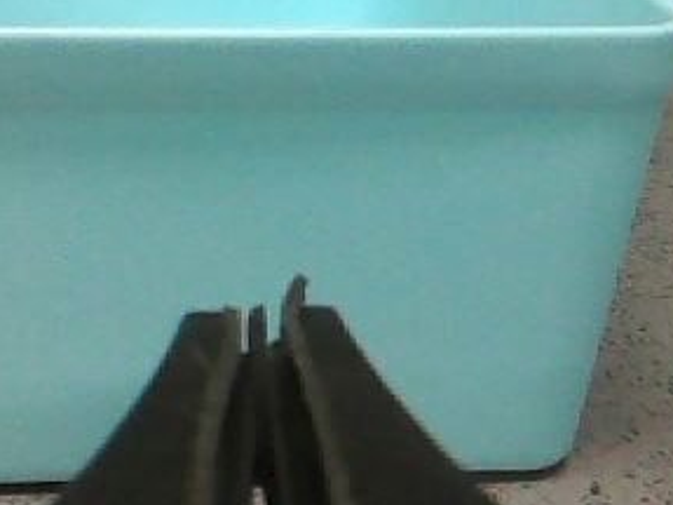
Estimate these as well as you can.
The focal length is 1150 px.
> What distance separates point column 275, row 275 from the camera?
Close to 0.214 meters.
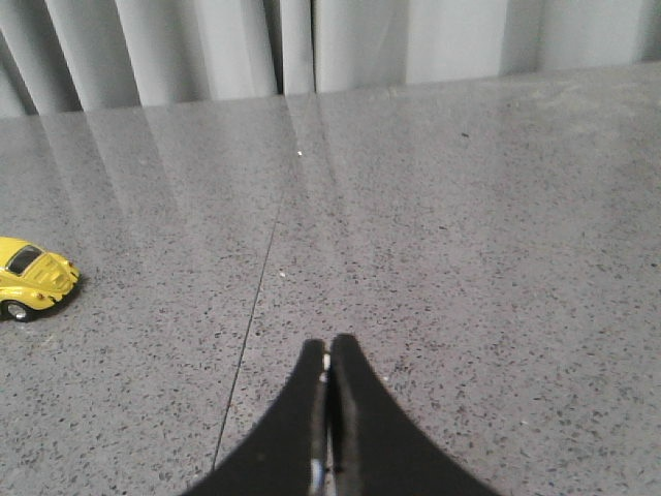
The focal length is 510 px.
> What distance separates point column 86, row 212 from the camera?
Close to 0.437 meters.
